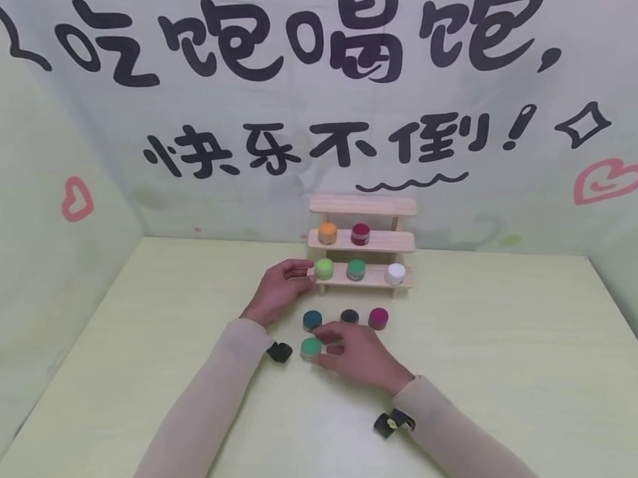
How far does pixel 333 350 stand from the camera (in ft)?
1.898

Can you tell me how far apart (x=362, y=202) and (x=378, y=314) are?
0.731 feet

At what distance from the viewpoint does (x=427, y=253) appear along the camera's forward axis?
2.380ft

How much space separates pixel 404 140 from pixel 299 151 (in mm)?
175

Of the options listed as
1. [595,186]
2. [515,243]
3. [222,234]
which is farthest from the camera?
[222,234]

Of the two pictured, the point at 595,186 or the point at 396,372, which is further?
the point at 595,186

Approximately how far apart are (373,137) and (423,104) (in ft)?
0.308

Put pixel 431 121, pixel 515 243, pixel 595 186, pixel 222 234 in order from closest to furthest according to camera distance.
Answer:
pixel 431 121, pixel 595 186, pixel 515 243, pixel 222 234

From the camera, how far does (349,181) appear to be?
62.7 cm

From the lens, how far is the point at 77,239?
593mm

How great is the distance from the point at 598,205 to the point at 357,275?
46.6 cm

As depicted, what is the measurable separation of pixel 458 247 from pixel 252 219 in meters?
0.439

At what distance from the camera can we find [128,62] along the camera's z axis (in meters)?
0.468

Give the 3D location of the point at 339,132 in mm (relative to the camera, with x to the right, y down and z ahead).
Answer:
(33, -186, 540)

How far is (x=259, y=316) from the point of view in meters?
0.553

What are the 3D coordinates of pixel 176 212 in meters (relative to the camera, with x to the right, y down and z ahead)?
(-0.287, -0.061, 0.724)

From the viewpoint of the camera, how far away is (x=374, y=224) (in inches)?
28.54

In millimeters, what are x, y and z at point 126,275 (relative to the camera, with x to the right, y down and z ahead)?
(-376, 80, 709)

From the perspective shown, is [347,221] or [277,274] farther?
[347,221]

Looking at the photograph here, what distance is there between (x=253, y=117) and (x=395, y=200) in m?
0.287

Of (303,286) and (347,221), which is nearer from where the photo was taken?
(303,286)

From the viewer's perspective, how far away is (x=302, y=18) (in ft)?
1.343

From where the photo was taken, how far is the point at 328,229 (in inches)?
24.36
